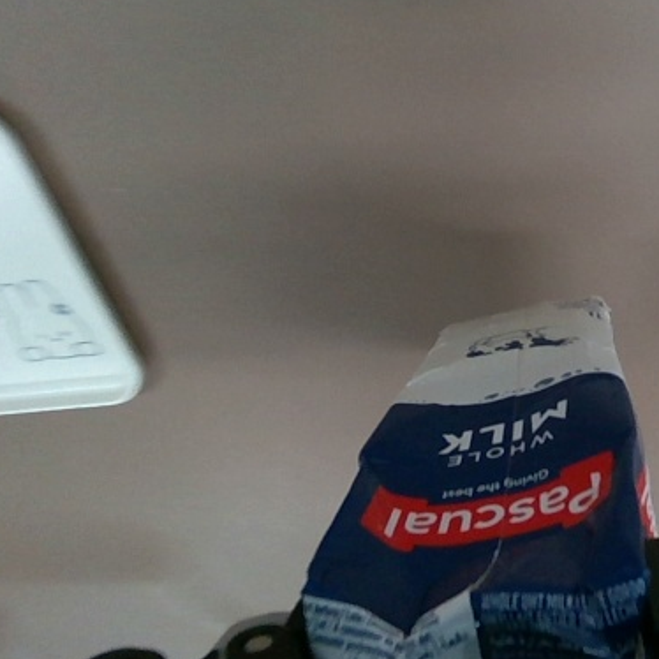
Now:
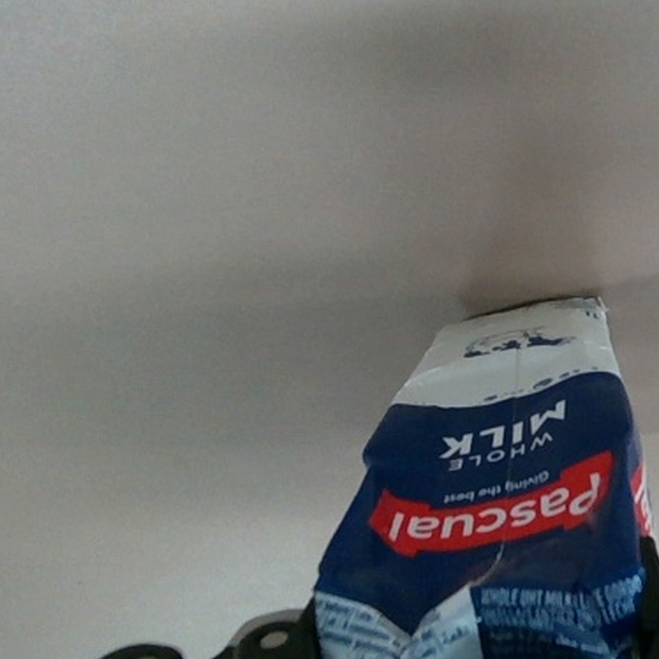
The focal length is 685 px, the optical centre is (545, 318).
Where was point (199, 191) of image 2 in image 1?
[524, 156]
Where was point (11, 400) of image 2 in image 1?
[302, 317]
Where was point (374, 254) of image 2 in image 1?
[648, 211]
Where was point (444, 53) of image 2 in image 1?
out of view
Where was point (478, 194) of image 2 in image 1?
out of view
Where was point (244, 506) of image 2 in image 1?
hidden
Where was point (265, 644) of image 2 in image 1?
on the gripper
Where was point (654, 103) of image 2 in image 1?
out of view
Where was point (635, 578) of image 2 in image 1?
on the gripper
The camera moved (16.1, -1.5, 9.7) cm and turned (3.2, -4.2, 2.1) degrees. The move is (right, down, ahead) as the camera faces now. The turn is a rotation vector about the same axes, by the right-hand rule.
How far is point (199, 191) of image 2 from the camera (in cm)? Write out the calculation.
Match in image 1: (524, 156)
Lens distortion: small
With the camera's turn undone = (524, 156) rotated by (-3.2, 4.2, -2.1) degrees = (569, 196)
Shift in x = 569 - 199 = 370 px
Pixels from centre = 569 - 545 = 24 px
Depth = (focal length * move right - pixels from centre * move ahead) / shift = (685 * 16.1 - 24 * 9.7) / 370 = (11028.5 - 232.8) / 370 = 10795.7 / 370 = 29.2 cm
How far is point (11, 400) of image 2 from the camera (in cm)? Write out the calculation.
Match in image 1: (302, 317)
Lens distortion: too large to triangulate
Depth by eye ~ 36.4 cm
